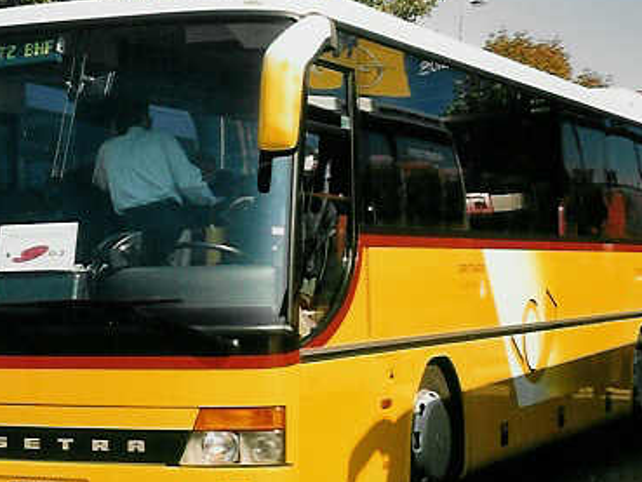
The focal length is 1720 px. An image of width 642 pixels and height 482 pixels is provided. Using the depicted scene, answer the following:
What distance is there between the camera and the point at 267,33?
8.47 meters

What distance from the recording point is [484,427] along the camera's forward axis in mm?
10999

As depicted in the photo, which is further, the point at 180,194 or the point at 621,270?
the point at 621,270

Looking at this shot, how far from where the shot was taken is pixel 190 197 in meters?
8.28

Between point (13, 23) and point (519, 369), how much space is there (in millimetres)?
4509

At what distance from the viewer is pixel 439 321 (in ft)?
33.5

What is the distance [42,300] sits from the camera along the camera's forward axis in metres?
8.36

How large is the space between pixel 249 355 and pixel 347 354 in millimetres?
929

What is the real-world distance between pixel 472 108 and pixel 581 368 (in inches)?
119

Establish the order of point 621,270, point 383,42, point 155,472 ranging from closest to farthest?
1. point 155,472
2. point 383,42
3. point 621,270

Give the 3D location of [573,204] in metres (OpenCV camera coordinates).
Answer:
(1.93, -0.28, 13.47)

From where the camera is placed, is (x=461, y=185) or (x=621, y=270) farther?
(x=621, y=270)

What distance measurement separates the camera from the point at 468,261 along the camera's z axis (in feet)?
35.5

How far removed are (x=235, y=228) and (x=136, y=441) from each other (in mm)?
1113

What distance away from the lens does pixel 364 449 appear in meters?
9.02

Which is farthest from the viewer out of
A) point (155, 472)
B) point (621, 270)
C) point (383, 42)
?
point (621, 270)

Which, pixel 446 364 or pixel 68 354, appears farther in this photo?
pixel 446 364

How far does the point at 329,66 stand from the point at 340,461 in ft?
6.60

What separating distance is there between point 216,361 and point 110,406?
0.59 metres

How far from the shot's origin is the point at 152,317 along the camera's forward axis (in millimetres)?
8114

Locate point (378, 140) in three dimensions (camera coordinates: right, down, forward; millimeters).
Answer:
(313, -555, 9492)

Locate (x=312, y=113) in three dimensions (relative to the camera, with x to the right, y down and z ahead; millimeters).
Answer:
(-44, -634, 8603)

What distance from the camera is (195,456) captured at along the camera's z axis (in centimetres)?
805
